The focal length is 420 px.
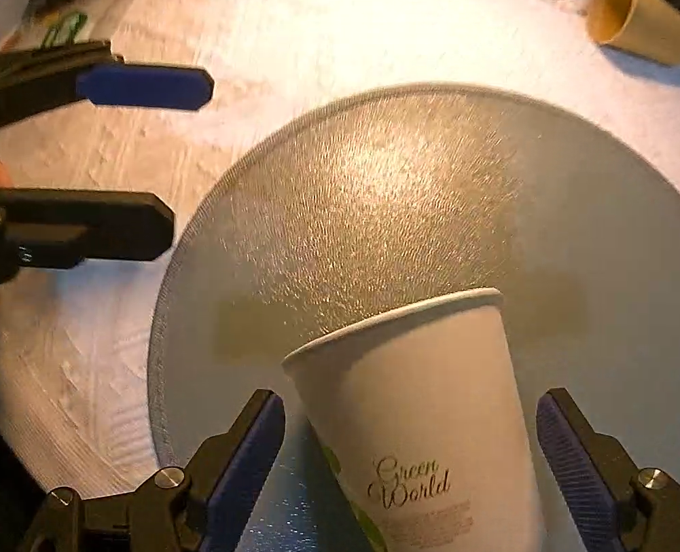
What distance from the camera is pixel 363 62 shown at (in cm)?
23.3

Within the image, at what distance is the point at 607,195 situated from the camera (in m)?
0.191

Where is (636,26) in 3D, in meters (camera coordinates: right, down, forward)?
(0.207, -0.188, 0.207)

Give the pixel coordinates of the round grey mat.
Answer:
(457, 191)

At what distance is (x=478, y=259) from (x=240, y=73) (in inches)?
7.03

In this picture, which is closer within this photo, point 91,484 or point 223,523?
point 223,523

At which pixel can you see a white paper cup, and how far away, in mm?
(430, 449), 93 mm

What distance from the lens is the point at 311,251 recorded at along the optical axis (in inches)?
7.24

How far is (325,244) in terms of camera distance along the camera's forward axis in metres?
0.185

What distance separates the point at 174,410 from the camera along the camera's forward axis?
0.160 m

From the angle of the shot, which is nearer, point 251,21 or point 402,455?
point 402,455

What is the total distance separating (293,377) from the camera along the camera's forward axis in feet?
0.378

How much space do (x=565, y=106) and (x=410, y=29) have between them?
11.6cm

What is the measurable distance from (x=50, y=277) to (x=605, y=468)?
0.809 feet

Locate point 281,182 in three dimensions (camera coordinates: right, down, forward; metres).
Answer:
(-0.029, -0.045, 0.198)

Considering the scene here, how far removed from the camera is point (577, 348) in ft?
0.528

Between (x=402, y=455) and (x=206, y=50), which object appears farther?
(x=206, y=50)

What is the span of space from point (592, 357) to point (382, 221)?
0.374 feet

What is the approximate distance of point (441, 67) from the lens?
0.232m
